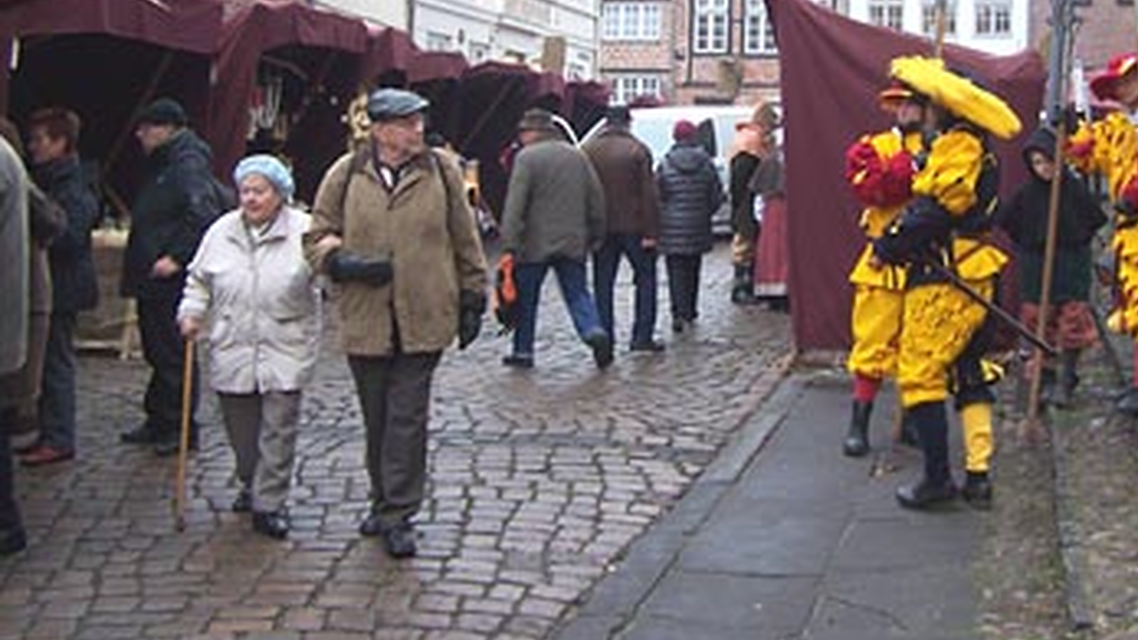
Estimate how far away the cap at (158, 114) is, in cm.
772.0
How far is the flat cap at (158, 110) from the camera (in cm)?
772.0
